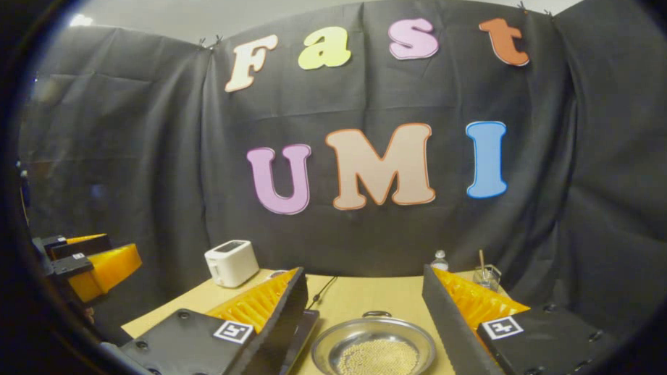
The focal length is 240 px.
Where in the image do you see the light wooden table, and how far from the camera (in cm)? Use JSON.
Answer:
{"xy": [363, 296], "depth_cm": 73.5}

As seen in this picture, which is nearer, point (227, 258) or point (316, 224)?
point (227, 258)

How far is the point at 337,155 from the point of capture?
855 millimetres

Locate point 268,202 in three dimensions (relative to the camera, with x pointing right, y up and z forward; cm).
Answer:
(-25.8, -6.8, 89.1)

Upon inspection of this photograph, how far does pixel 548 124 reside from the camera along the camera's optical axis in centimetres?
62.4

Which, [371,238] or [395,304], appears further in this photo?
[371,238]

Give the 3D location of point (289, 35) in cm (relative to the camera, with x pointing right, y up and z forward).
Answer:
(-23.1, 77.8, 83.3)

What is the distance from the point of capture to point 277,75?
0.853 meters

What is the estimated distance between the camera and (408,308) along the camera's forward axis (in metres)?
0.622

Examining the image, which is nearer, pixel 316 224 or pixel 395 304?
pixel 395 304

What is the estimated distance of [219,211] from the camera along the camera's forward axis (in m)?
0.936

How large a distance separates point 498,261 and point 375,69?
1051 millimetres

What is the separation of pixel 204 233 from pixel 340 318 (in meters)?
0.711

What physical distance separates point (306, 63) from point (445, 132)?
0.641 metres

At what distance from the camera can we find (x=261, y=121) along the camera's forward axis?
877mm

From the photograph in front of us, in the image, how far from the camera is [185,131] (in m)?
0.899

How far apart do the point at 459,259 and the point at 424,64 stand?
91.2 centimetres

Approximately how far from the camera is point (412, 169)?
803mm
